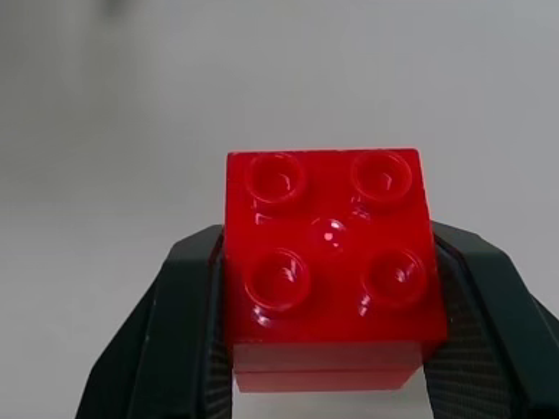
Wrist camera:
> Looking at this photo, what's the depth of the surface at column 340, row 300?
7.9cm.
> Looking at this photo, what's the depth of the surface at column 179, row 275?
7.3cm.
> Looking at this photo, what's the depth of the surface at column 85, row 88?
17.3cm.
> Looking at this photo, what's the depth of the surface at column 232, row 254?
8.2cm.
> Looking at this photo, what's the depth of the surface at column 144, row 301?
7.1cm.
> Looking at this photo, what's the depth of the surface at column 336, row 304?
7.8cm.
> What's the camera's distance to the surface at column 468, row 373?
7.1cm.
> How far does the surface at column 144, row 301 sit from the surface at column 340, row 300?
2.6cm.
